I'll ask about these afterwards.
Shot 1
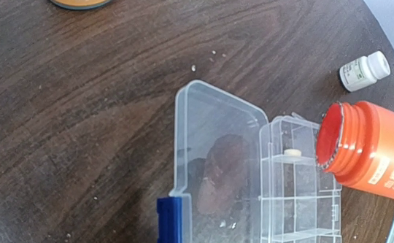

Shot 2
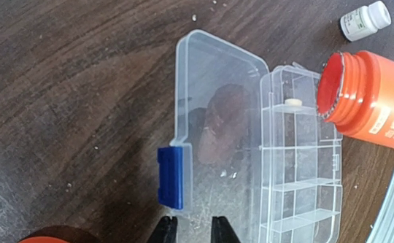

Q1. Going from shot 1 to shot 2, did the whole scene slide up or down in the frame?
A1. up

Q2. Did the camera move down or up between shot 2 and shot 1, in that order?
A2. up

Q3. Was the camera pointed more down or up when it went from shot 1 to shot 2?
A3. down

